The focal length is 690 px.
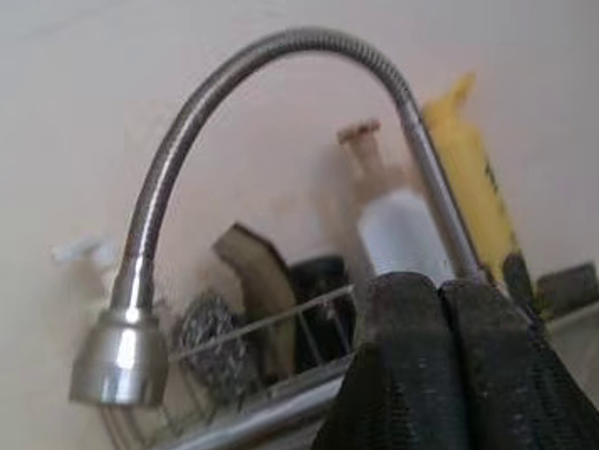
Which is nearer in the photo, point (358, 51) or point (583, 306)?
point (358, 51)

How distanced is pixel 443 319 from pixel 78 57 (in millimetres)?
511

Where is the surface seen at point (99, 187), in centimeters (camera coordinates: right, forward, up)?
(-14.8, 53.9, 2.8)

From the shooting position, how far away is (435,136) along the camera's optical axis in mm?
503

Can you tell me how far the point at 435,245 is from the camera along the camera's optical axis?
476mm

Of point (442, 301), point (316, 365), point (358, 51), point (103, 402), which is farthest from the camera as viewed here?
point (316, 365)

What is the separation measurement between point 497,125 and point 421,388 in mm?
502

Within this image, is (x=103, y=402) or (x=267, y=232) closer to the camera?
(x=103, y=402)

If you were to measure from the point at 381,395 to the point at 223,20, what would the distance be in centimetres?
50.7

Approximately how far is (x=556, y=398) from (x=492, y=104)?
50.1 cm

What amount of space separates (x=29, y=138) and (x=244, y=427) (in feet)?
0.877

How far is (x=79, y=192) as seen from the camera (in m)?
0.539

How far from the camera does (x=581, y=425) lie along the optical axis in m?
0.062

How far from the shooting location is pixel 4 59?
538 mm

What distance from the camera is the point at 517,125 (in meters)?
0.536

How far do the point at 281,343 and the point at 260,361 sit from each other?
2.1 centimetres

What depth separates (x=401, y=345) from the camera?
0.072 meters

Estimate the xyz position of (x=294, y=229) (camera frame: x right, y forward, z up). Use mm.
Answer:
(-3, 540, -4)

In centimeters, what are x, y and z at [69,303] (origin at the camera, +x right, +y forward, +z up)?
(-17.1, 54.0, -5.9)

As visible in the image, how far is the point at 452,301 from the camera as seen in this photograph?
85 millimetres

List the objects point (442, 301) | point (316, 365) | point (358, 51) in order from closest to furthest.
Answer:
1. point (442, 301)
2. point (358, 51)
3. point (316, 365)

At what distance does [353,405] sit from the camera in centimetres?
6.8

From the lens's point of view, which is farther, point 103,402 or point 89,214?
point 89,214
